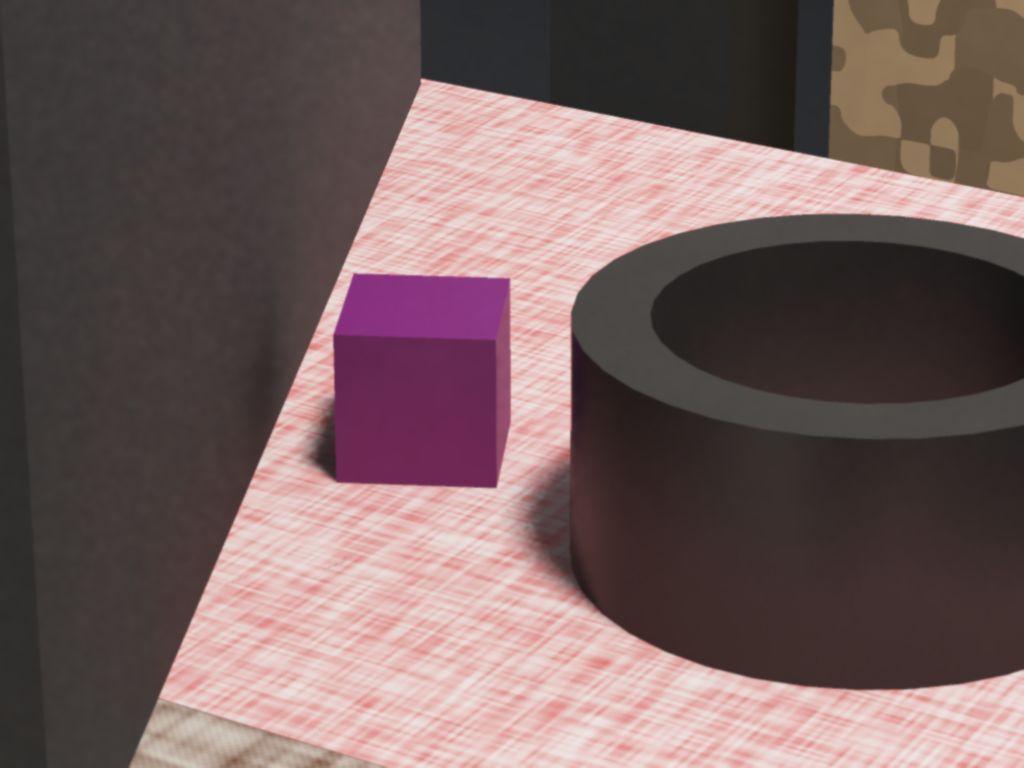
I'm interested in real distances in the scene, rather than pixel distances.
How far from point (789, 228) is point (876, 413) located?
0.285 feet

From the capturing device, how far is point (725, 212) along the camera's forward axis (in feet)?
2.786

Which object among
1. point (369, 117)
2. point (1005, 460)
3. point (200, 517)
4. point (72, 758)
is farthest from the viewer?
point (369, 117)

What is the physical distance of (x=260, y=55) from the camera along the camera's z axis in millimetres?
707

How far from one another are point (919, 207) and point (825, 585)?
23.5 centimetres

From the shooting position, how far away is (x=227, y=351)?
68.7cm

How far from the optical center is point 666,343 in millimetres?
688

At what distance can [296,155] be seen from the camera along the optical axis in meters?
0.752

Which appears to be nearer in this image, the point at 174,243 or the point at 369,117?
the point at 174,243

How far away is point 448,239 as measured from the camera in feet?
2.737

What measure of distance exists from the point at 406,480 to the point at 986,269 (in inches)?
4.68

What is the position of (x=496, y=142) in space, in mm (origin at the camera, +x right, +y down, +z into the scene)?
(-4, -58, 892)

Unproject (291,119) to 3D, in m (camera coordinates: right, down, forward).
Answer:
(-0.044, -0.053, 0.744)

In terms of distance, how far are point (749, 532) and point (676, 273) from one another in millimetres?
72

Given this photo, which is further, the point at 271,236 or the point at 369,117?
the point at 369,117

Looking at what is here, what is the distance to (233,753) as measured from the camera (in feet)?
2.036

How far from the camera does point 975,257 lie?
27.35 inches

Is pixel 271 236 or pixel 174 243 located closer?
pixel 174 243

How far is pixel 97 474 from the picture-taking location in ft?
1.909

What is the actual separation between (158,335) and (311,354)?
0.498 ft

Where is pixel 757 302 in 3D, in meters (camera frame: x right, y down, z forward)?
(0.047, -0.016, 0.704)

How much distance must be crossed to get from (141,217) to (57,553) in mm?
72

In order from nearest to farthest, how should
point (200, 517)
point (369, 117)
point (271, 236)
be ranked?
1. point (200, 517)
2. point (271, 236)
3. point (369, 117)
